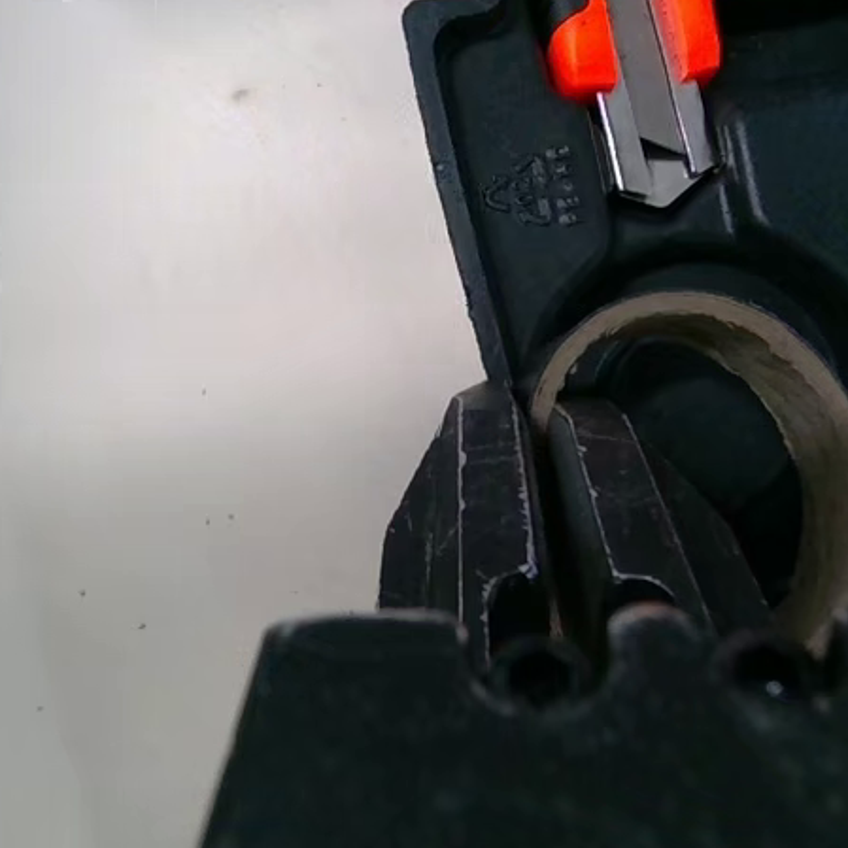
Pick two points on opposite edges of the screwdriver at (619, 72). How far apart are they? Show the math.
True size ≈ 2.8 cm
Endpoints: (552, 79), (719, 62)
Size in pixels = √((719 − 552)² + (79 − 62)²) = 168 px
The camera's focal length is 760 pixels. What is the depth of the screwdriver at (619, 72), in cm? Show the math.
Distance = focal length × true size / size in pixels = 760 × 2.8 / 168 = 12.7 cm
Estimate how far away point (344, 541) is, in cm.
13.9
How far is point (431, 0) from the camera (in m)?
0.11
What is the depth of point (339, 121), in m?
0.14
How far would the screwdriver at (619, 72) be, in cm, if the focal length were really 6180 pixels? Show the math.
Distance = focal length × true size / size in pixels = 6180 × 2.8 / 168 = 103.0 cm
